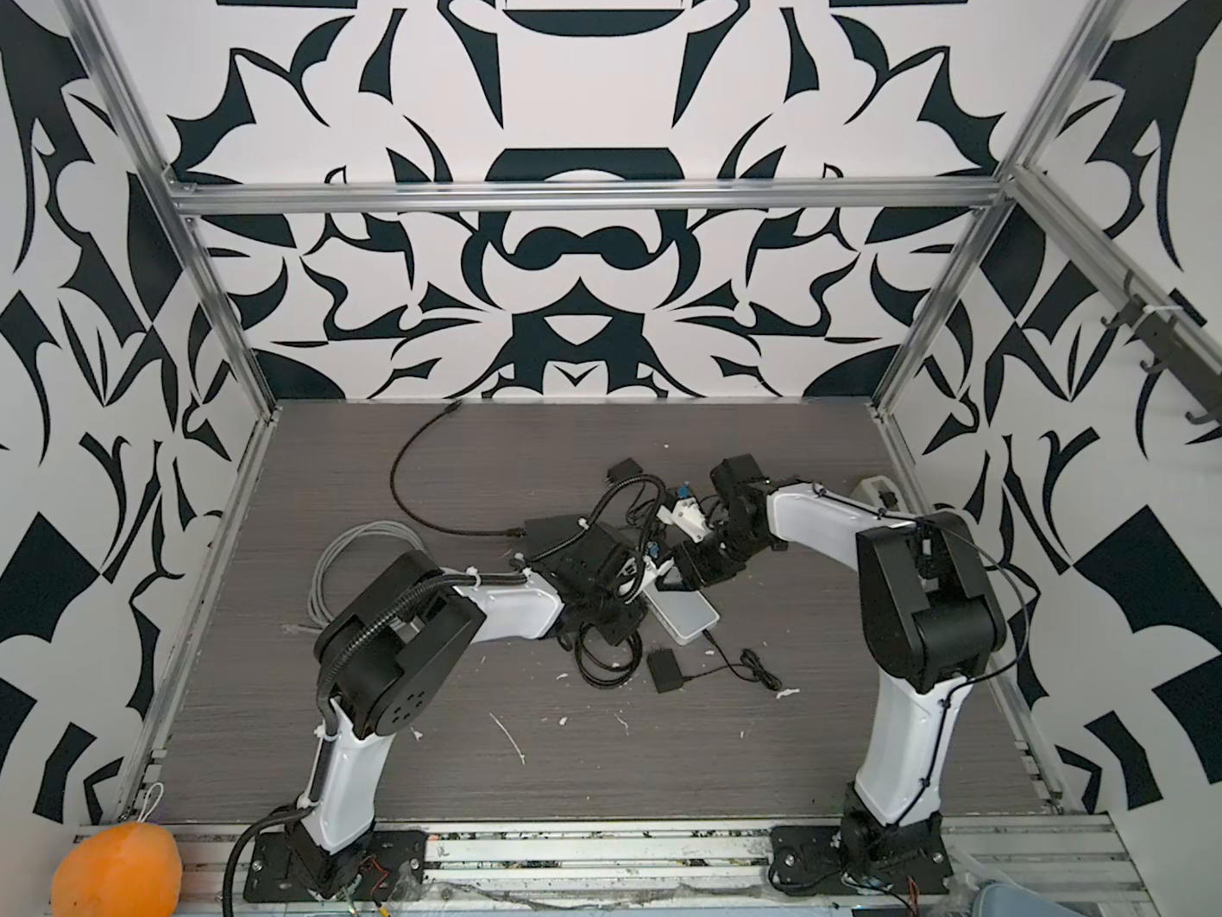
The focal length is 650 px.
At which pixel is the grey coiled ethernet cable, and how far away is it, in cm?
(332, 548), 101.6 cm
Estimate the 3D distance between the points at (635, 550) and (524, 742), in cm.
29.3
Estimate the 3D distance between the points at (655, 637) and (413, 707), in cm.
48.3
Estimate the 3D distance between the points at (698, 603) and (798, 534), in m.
0.287
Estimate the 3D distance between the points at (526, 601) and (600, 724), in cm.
31.1
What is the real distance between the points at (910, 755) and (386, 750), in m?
0.482
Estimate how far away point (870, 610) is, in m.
0.586
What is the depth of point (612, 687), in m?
0.890
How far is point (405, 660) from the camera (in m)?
0.517
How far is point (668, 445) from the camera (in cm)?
118.1
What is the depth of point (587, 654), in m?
0.897
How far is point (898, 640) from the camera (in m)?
0.540
